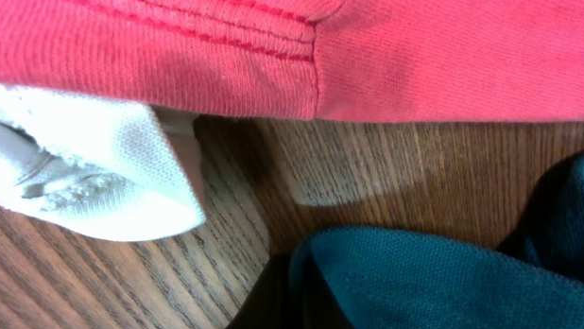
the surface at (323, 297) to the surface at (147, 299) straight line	5.9 centimetres
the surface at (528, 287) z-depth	9.2 centimetres
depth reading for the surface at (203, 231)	8.6 centimetres
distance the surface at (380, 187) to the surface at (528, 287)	5.6 centimetres
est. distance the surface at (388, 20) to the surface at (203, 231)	7.0 centimetres
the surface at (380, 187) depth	8.9 centimetres
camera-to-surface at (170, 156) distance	5.3 centimetres
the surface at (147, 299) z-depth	9.4 centimetres
